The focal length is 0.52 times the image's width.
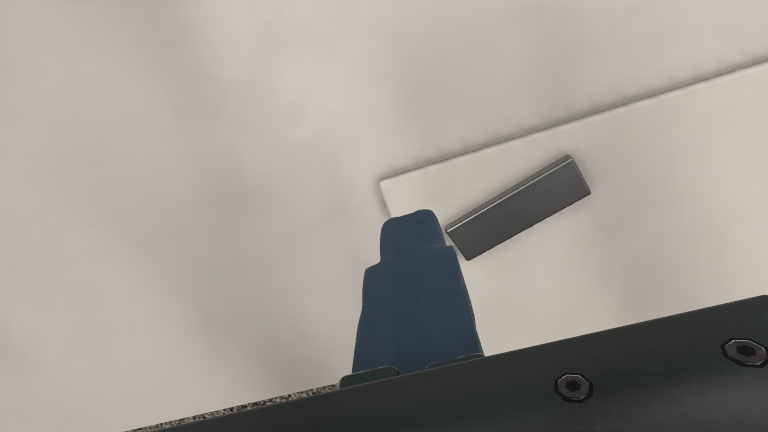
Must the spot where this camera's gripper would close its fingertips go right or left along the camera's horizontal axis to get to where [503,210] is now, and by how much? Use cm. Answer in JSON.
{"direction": "right", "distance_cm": 6.5}

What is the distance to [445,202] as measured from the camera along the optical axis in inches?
10.56

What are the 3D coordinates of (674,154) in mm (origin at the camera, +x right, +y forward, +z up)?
(178, 250, 38)

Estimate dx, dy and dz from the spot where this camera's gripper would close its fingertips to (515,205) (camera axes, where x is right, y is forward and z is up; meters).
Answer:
(0.072, 0.107, 0.014)

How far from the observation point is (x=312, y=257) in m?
0.30

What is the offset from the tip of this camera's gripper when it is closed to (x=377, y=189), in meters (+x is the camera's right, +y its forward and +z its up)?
(-0.016, 0.122, 0.025)

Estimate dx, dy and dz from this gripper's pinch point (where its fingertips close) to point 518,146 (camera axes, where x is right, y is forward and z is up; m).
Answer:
(0.071, 0.098, 0.050)

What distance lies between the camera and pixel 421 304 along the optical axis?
100mm

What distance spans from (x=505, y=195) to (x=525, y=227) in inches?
1.07

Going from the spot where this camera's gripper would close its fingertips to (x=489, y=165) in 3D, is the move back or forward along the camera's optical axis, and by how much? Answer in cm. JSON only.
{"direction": "forward", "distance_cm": 10.4}

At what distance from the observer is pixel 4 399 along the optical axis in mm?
377

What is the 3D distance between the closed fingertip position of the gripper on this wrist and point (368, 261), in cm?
15.1

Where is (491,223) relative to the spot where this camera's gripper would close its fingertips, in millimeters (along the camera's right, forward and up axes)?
(59, 113, 3)

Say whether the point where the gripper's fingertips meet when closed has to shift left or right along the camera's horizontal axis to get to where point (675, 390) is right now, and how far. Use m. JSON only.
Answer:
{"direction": "right", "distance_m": 0.024}

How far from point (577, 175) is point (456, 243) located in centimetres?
8.5

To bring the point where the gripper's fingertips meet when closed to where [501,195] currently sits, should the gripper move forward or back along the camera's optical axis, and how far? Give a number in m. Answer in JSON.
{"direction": "forward", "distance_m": 0.108}

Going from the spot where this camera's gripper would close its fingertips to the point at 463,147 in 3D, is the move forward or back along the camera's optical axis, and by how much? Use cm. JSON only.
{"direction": "forward", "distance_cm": 10.7}

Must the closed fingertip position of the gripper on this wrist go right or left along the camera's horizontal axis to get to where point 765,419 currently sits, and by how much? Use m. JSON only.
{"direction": "right", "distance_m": 0.029}

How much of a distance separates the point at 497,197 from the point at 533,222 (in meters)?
0.03

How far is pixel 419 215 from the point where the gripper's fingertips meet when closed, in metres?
0.01
